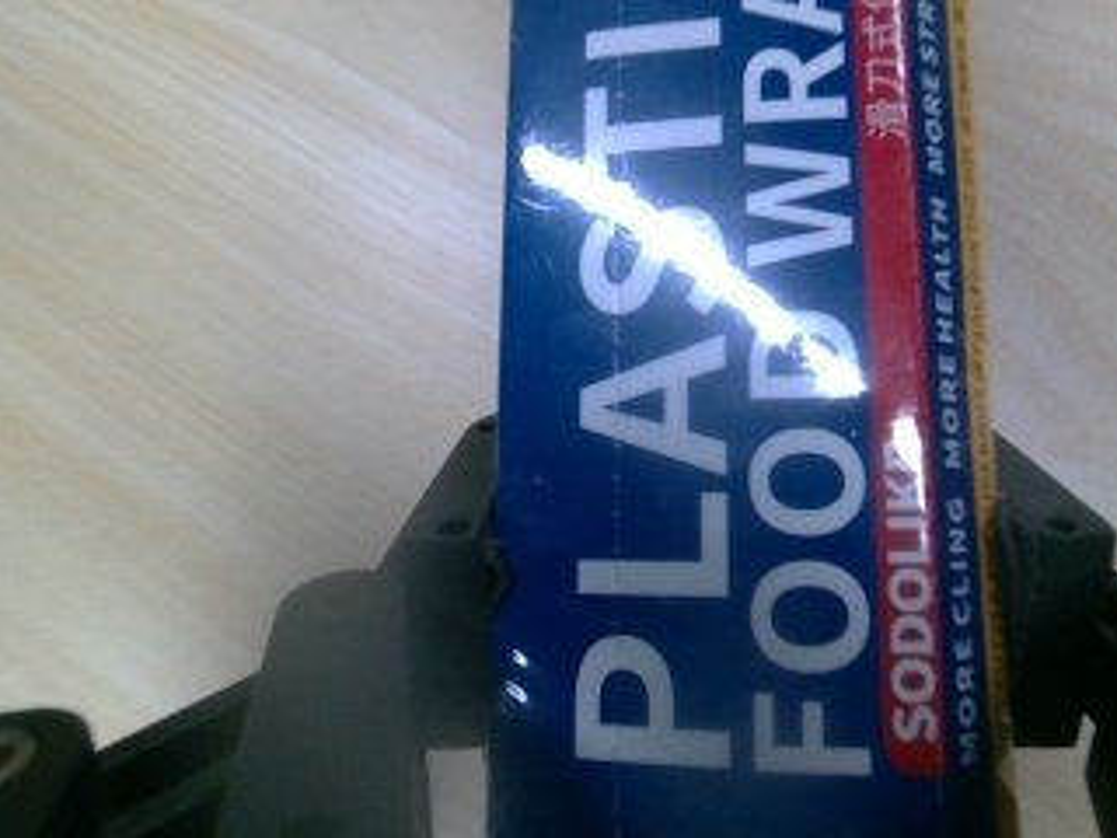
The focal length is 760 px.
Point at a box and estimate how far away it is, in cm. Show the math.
Pixel: (748, 654)
Edges: (500, 419), (986, 419)
Apparent span = 986 - 500 = 486 px
Physical span ~ 4.8 cm
Depth = focal length * physical span / apparent span = 760 * 4.8 / 486 = 7.5 cm
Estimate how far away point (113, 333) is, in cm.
15.0
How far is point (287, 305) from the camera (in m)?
0.15
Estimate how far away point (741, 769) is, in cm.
6.8
